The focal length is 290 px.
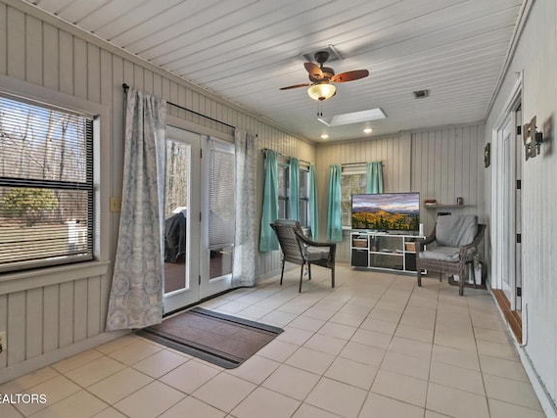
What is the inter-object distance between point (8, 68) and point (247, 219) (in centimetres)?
276

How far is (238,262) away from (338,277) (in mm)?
1758

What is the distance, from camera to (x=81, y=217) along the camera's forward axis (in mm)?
2327

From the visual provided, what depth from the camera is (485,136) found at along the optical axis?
460cm

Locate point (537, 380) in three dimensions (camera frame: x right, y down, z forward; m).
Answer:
(1.58, 1.04, 1.81)

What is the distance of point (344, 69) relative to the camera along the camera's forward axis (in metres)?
2.92

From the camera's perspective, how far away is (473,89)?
3.41 meters

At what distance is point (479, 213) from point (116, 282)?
5.27 m

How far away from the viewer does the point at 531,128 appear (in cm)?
190

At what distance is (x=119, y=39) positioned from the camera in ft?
7.72

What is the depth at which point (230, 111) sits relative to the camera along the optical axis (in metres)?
3.90

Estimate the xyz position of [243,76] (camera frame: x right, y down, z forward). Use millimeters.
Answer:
(-382, -1414, 3088)

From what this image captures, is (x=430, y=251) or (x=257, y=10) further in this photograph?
(x=430, y=251)

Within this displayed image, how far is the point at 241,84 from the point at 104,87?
1.43 m

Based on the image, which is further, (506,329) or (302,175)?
(302,175)

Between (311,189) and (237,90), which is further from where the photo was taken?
(311,189)

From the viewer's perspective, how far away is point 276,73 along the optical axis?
3.00m

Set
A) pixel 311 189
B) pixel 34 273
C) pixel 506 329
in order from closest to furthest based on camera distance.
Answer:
pixel 34 273
pixel 506 329
pixel 311 189

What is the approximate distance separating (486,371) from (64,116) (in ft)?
11.9

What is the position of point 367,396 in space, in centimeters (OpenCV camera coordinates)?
(54, 115, 179)

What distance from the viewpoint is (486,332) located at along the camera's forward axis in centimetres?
272

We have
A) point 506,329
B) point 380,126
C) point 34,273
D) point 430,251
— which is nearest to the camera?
point 34,273

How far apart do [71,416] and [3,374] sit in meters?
0.74
